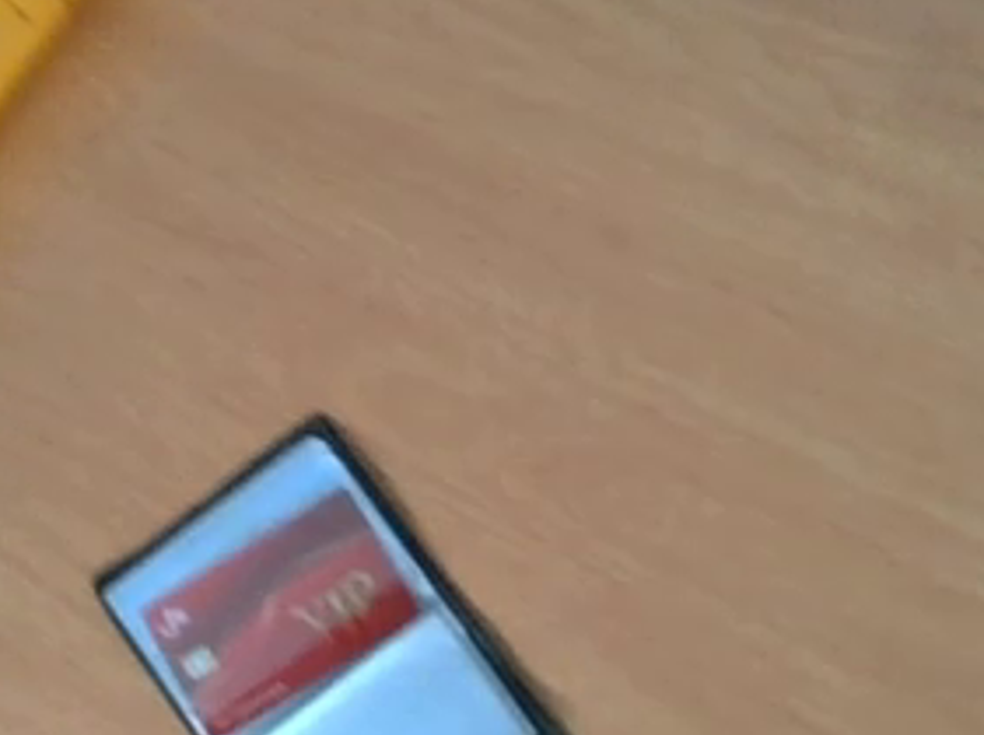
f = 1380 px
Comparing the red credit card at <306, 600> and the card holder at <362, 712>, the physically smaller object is the red credit card.
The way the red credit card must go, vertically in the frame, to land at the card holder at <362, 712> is down.
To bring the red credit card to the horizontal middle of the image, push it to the right.
